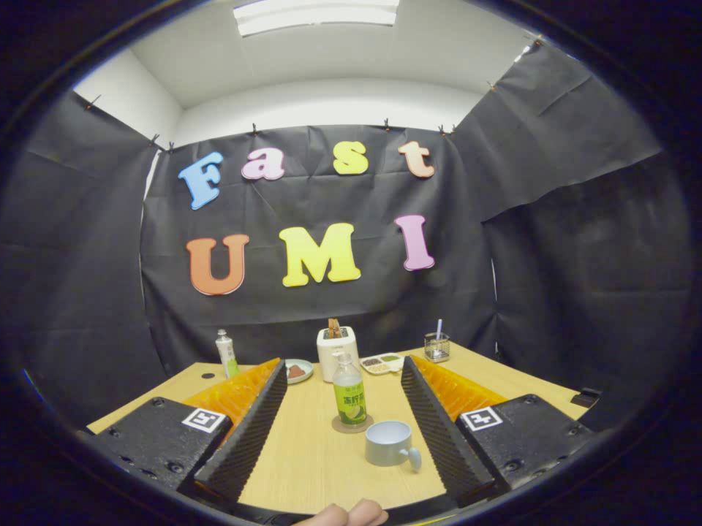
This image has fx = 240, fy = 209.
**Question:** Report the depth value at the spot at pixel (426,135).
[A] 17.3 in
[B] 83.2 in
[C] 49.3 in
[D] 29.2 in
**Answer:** C

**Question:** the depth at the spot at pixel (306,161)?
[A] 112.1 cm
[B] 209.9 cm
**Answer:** A

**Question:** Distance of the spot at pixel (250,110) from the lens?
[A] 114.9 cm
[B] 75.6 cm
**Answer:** A

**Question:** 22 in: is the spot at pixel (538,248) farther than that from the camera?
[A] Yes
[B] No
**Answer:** A

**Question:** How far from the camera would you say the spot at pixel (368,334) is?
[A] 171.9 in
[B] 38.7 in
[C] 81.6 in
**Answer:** B

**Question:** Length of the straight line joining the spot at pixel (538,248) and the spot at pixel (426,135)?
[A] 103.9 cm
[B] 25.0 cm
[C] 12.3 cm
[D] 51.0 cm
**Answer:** A

